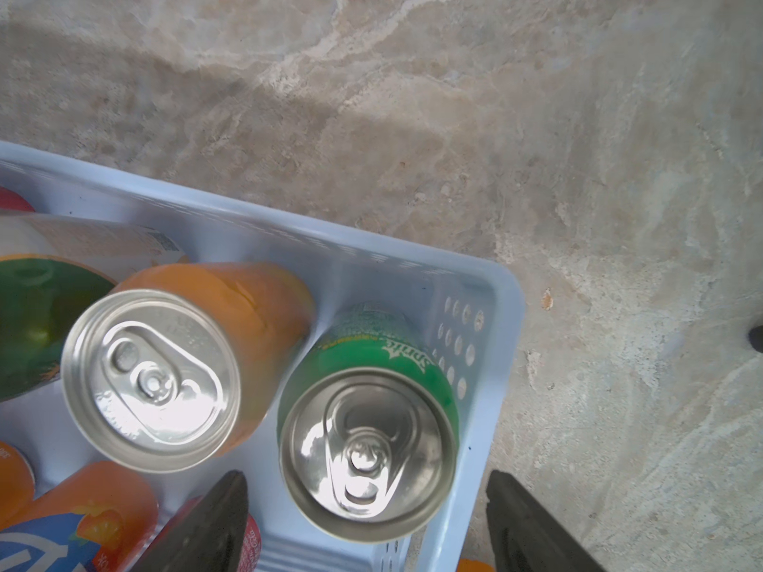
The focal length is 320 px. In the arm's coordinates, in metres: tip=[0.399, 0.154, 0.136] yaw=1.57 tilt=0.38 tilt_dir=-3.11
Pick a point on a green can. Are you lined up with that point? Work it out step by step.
Green can: pixel (368, 423)
Going straight down, the gripper lands at: (368, 473)
Offset right in the image ≈ 0.000 m
Offset up in the image ≈ 0.015 m
Image right, in the arm's axes = (cos(yaw), sin(yaw)) = (cos(1.57), sin(1.57)) = (0.001, 1.000)
Image up, in the arm's axes = (-sin(yaw), cos(yaw)) = (-1.000, 0.001)
Move = offset right × image right + offset up × image up = 0.000 × (0.001, 1.000) + 0.015 × (-1.000, 0.001) = (-0.015, 0.000) m
Goal = tip + move = (0.399, 0.154) + (-0.015, 0.000) = (0.384, 0.154) m
Distance to move = √((-0.015)² + 0.000²) = 0.015 m
Lined up (within 0.02 m)? 0.015 < 0.02, so yes
